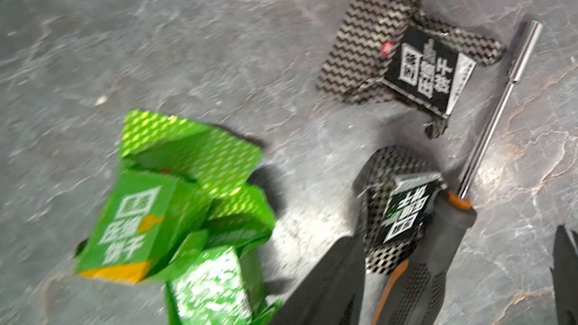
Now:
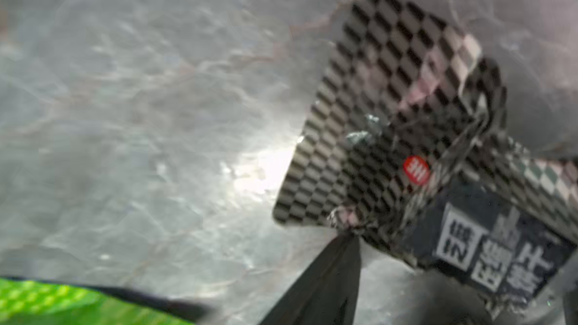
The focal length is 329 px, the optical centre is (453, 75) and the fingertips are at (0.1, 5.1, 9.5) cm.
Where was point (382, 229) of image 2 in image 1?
[369, 86]
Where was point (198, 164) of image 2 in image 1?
[277, 47]
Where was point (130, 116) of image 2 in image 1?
[251, 20]
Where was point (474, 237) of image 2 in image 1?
[416, 60]
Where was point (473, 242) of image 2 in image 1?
[416, 64]
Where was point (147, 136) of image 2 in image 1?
[256, 30]
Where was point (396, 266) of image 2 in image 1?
[374, 116]
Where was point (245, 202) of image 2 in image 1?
[298, 70]
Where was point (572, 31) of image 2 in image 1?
out of view
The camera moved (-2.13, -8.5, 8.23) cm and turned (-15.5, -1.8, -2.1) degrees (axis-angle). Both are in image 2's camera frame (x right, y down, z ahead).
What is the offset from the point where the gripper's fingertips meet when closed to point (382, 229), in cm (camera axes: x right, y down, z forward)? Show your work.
Match in image 1: (369, 86)
Lens distortion: small
Without the rotation = (369, 86) rotated by (15.5, 1.8, 2.1) degrees = (379, -7)
Shift in y = -7 − 229 = -236 px
Pixels from centre = -7 − 75 = -82 px
Depth = (focal length × move down − pixels from centre × move ahead) / shift = (329 × (-8.5) − (-82) × 8.23) / (-236) = (-2796.5 − (-674.86)) / (-236) = -2121.64 / (-236) = 9.0 cm
Right of the camera ≈ -1.9 cm
Down from the camera ≈ 3.9 cm
From the fingertips = (right, down, depth) − fingertips = (-1.9, 3.9, 9.0) − (0.1, 5.1, 9.5) = (-2.0, -1.2, -0.5) cm
Between the fingers? maybe
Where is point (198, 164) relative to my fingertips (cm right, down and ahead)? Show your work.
Match in image 1: (277, 47)
Lens distortion: small
Without the rotation = (277, 47) rotated by (15.5, 1.8, 2.1) degrees = (282, -53)
Shift in y = -53 − 164 = -217 px
Pixels from centre = -53 − 75 = -128 px
Depth = (focal length × move down − pixels from centre × move ahead) / shift = (329 × (-8.5) − (-128) × 8.23) / (-217) = (-2796.5 − (-1053.44)) / (-217) = -1743.06 / (-217) = 8.0 cm
Right of the camera = (x − centre x) × depth / focal length = (198 − 453) × 8.0 / 329 = -6.2 cm
Down from the camera = (y − centre y) × depth / focal length = (164 − 75) × 8.0 / 329 = 2.2 cm
From the fingertips = (right, down, depth) − fingertips = (-6.2, 2.2, 8.0) − (0.1, 5.1, 9.5) = (-6.3, -2.9, -1.5) cm
Between the fingers? no
